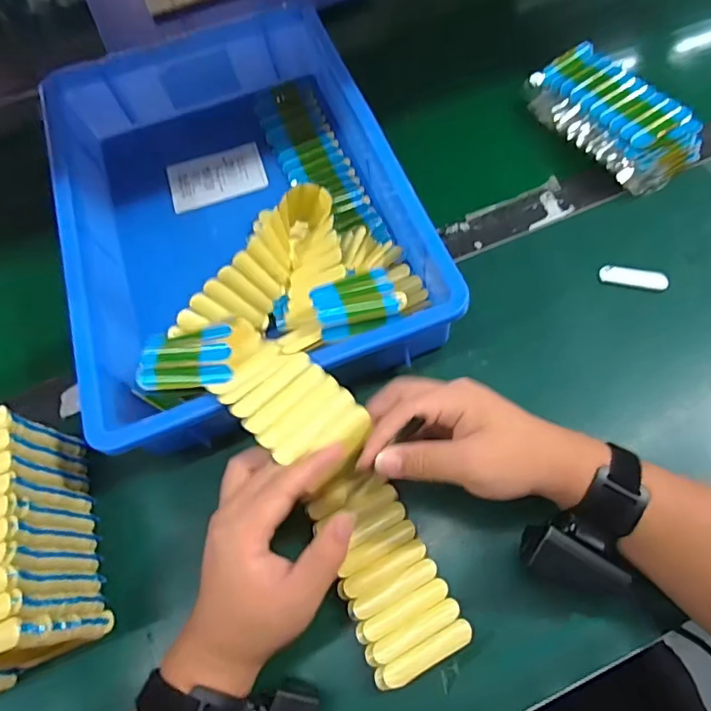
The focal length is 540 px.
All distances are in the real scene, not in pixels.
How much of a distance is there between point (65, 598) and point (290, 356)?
217mm

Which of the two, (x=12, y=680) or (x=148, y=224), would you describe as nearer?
(x=12, y=680)

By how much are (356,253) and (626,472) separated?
11.17 inches

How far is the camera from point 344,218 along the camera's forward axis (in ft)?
1.775

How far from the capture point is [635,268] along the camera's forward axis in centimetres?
47.2

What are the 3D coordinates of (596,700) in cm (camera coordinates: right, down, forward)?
(20.8, 29.5, 44.1)

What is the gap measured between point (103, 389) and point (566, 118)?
1.619ft

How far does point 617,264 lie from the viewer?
477 millimetres

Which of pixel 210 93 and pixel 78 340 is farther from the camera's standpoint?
pixel 210 93

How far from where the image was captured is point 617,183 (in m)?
0.494

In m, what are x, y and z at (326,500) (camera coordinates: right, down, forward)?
(-0.019, 0.109, 0.416)

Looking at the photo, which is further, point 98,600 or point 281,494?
point 98,600

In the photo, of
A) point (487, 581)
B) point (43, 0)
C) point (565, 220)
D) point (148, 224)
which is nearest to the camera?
point (487, 581)

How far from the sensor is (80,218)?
51.5cm

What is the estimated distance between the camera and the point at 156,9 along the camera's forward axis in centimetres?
74.4

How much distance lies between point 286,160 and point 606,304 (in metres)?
0.365

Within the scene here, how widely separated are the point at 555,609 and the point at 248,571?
0.216 meters

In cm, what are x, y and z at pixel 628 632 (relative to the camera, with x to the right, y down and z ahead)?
(19.1, 19.3, 35.6)

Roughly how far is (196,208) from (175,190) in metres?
0.031

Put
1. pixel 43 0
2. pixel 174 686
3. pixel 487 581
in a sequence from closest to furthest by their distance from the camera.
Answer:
pixel 174 686 → pixel 487 581 → pixel 43 0

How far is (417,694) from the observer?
0.371m

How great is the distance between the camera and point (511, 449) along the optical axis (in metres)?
0.330

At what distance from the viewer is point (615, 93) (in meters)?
0.503
